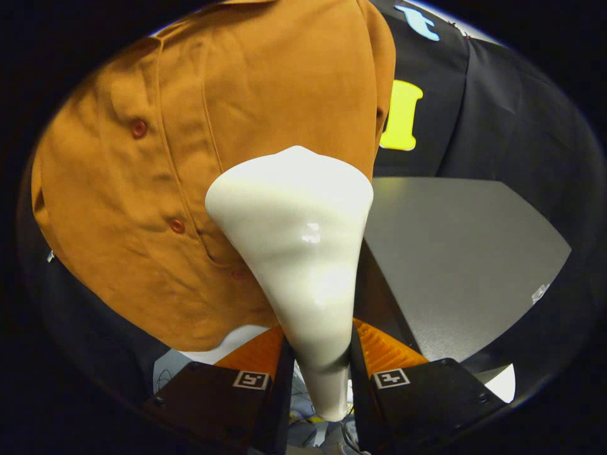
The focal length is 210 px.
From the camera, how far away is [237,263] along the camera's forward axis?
0.596ft

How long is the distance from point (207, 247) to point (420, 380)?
182 millimetres

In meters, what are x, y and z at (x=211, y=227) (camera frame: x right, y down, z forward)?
(-0.076, 0.000, 0.159)

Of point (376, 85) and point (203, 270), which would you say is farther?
point (203, 270)

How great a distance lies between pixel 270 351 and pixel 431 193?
1.049 feet

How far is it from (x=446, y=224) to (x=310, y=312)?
233mm

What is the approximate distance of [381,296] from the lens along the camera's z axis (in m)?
0.18

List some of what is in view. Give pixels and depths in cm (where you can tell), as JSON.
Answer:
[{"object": "white cone-shaped garment steamer", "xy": [298, 253], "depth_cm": 10.9}, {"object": "black cloth wall", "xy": [494, 114]}, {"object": "orange-brown button-up shirt", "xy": [197, 158], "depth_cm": 12.5}]

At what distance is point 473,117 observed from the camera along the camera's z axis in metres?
0.52

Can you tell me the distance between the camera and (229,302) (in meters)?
0.21

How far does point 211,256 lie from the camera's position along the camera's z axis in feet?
0.57

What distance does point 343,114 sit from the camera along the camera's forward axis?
0.411 ft

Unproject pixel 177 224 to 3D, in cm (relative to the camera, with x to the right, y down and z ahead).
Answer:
(-10.4, -0.4, 14.8)

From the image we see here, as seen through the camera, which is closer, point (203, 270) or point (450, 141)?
point (203, 270)

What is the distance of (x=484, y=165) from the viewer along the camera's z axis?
0.60 meters

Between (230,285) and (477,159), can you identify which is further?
(477,159)

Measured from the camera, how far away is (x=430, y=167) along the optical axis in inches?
29.84

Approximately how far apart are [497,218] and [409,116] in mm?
535
